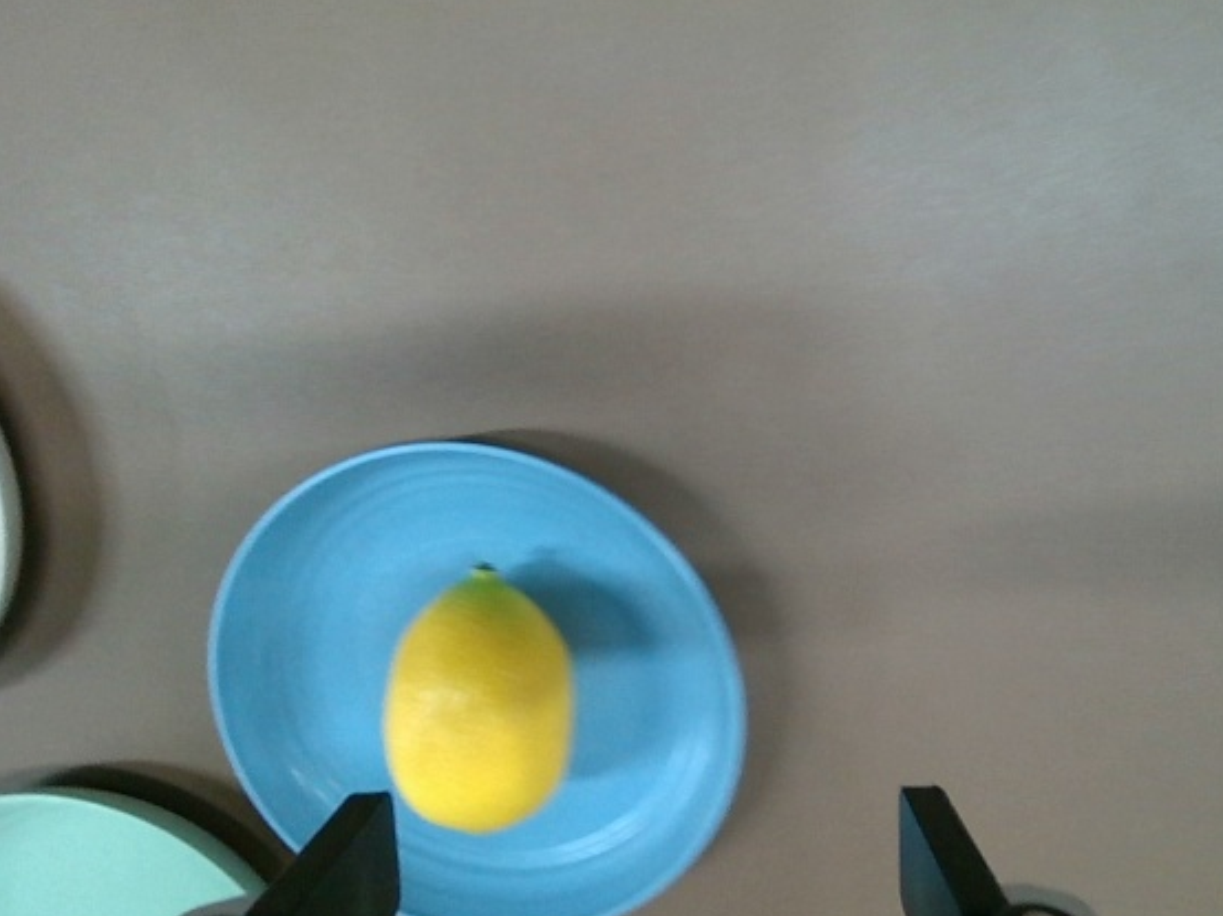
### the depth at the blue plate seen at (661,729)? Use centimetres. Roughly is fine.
32 centimetres from the camera.

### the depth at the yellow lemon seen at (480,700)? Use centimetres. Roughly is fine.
27 centimetres from the camera.

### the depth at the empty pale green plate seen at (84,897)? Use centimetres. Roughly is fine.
36 centimetres from the camera.

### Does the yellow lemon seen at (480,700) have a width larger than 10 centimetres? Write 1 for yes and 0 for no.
0

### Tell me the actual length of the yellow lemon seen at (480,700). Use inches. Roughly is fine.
I'd put the yellow lemon seen at (480,700) at 3 inches.

